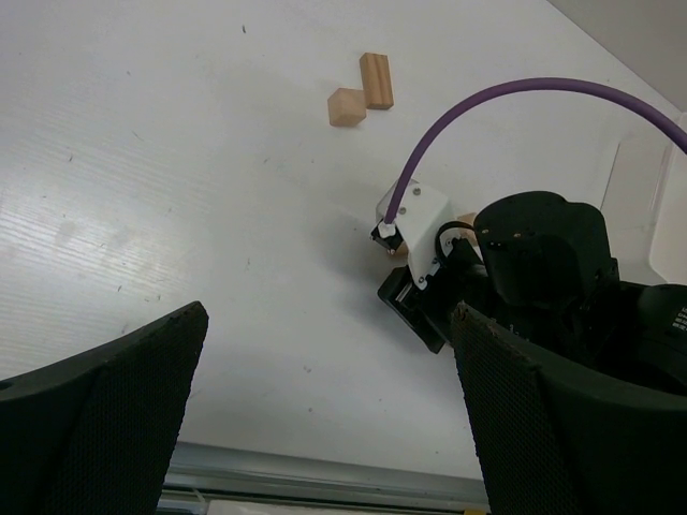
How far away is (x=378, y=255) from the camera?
1.534 ft

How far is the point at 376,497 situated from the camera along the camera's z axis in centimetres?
44.7

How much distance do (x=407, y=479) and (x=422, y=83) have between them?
46.2 cm

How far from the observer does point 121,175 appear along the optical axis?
36.0 cm

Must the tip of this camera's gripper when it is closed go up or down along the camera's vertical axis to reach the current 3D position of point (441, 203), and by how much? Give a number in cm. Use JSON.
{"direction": "up", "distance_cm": 6.1}

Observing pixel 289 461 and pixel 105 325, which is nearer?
pixel 105 325

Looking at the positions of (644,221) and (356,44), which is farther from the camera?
(644,221)

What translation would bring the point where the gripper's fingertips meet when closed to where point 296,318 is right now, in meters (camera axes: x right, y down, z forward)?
(-0.040, 0.040, 0.271)

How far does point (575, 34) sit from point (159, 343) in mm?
786

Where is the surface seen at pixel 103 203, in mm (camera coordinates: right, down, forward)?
(-202, -49, 352)

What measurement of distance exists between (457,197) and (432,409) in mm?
256

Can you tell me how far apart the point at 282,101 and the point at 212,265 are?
18.3 cm

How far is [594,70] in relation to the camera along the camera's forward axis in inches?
26.56

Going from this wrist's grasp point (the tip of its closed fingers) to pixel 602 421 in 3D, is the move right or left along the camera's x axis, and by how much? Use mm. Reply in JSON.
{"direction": "right", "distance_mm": 45}

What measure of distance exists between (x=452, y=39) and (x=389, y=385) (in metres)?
0.441

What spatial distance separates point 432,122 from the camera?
51.5cm

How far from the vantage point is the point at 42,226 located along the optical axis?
0.332 m

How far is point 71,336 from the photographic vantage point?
33.5 cm

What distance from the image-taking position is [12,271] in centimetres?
32.1

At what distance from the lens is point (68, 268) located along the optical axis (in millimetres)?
338

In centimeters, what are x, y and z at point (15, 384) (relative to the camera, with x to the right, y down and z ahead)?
(-6.2, 2.4, 7.9)

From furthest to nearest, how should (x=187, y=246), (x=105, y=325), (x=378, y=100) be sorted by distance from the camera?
(x=378, y=100)
(x=187, y=246)
(x=105, y=325)

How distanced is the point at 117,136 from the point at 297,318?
23.0cm

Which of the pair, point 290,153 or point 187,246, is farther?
point 290,153

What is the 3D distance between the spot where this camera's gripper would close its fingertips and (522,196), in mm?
179

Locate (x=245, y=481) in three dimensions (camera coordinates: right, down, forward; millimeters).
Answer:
(-92, 207, 394)

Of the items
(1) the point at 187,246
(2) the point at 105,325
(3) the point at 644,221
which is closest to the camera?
(2) the point at 105,325
